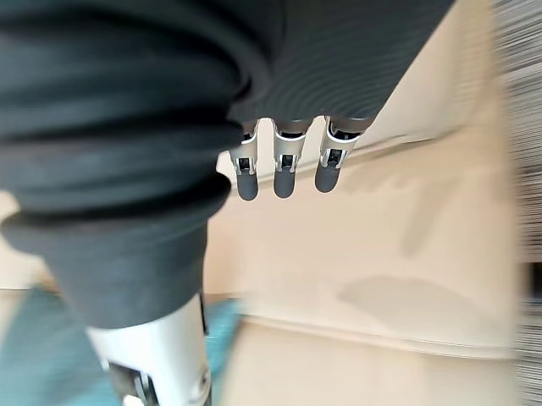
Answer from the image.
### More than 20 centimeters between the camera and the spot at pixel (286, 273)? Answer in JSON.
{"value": true}

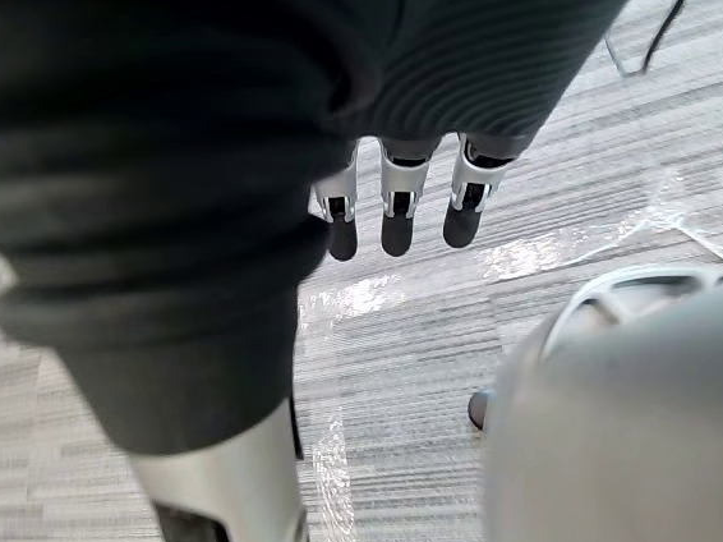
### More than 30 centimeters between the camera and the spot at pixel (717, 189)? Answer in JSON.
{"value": true}

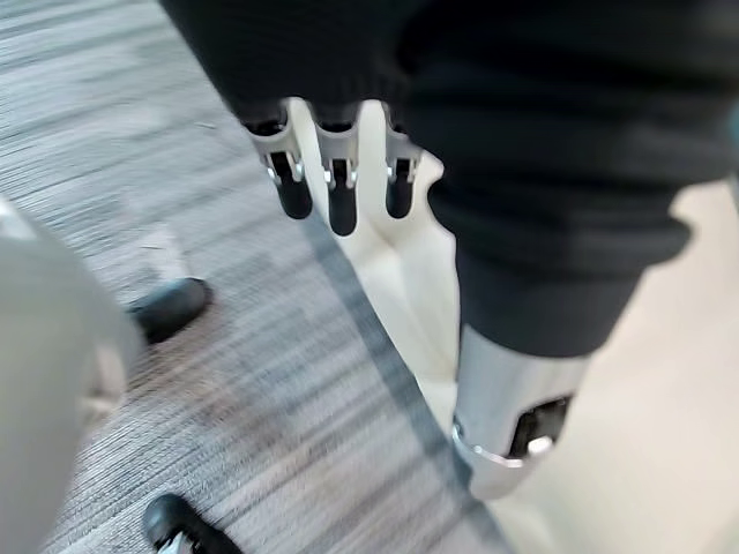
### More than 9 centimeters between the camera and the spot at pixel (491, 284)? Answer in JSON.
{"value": false}

